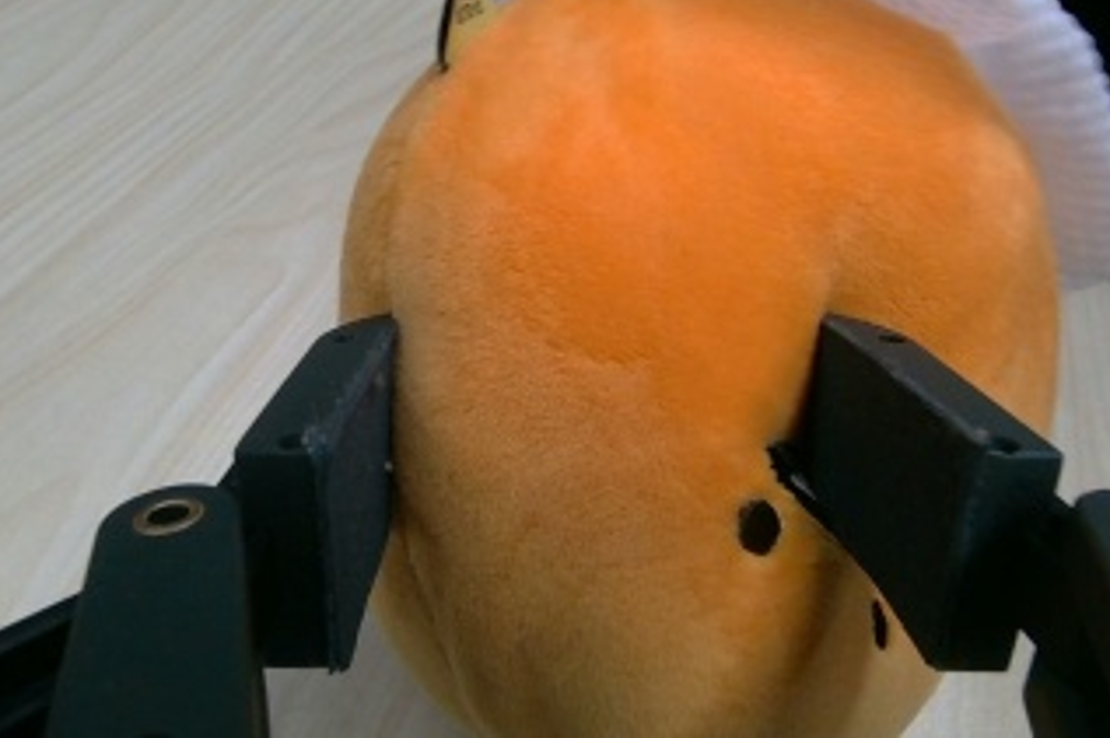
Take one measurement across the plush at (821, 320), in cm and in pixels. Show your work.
Actual size ~ 8.8 cm
Edges: (401, 325), (1055, 318)
Size in pixels = sqrt((1055 - 401)**2 + (325 - 318)**2) = 654 px
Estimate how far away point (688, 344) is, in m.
0.09
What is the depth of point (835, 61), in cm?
9.2
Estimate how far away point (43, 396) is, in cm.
17.7
